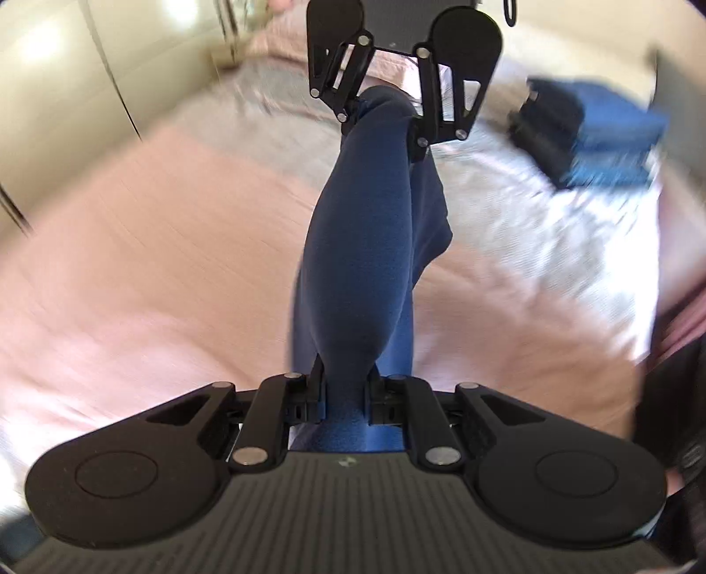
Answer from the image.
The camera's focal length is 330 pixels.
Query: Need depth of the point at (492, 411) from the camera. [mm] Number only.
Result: 77
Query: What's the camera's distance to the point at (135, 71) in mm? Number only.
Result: 1229
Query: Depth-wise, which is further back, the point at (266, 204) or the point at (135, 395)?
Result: point at (266, 204)
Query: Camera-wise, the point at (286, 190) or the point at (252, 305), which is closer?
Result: point at (252, 305)
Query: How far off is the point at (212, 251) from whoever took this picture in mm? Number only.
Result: 574
